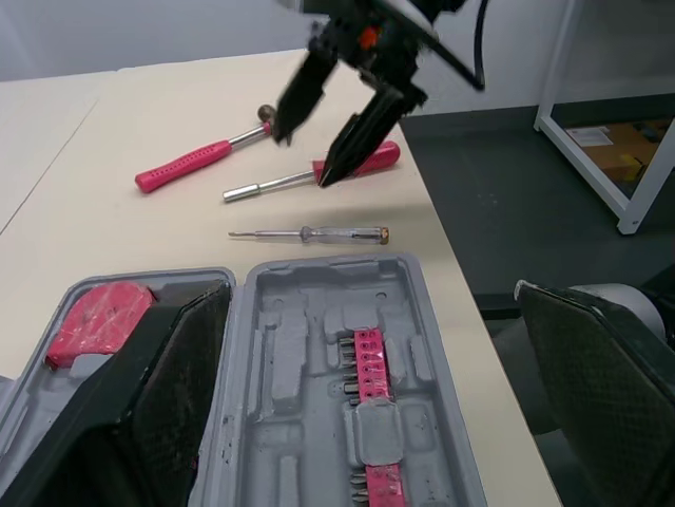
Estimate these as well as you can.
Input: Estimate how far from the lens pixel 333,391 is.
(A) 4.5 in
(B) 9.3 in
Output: B
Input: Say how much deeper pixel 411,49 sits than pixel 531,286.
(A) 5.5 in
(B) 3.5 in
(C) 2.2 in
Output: A
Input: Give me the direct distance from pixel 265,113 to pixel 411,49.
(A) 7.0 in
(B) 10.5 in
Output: B
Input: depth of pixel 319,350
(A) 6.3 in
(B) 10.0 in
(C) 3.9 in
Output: B
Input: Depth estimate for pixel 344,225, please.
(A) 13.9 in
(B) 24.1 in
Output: A
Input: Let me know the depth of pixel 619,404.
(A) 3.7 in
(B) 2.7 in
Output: B
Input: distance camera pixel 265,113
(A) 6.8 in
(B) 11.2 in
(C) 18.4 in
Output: C
